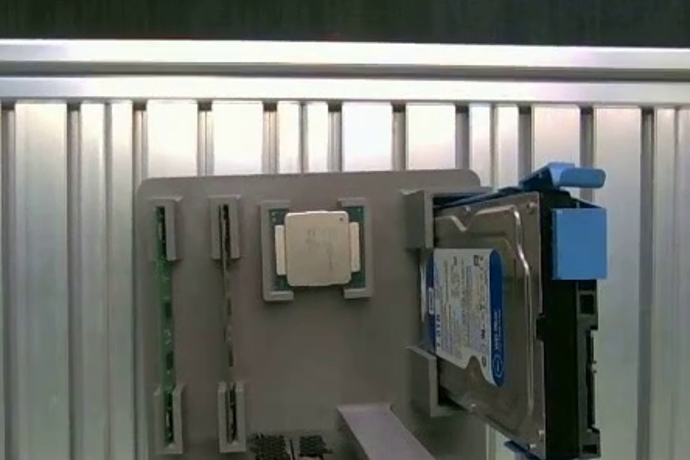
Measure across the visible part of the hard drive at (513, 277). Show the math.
Physical size ≈ 10.3 cm
Endpoints: (508, 437), (516, 189)
Apparent size = √((516 - 508)² + (437 - 189)²) = 248 px
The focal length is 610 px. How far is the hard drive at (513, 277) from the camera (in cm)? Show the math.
Depth = focal length · physical size / apparent size = 610 · 10.3 / 248 = 25.3 cm
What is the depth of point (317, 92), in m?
0.377
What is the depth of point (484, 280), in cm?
27.2
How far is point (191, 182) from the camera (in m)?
0.368
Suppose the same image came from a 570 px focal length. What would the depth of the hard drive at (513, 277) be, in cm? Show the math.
Depth = focal length · physical size / apparent size = 570 · 10.3 / 248 = 23.7 cm
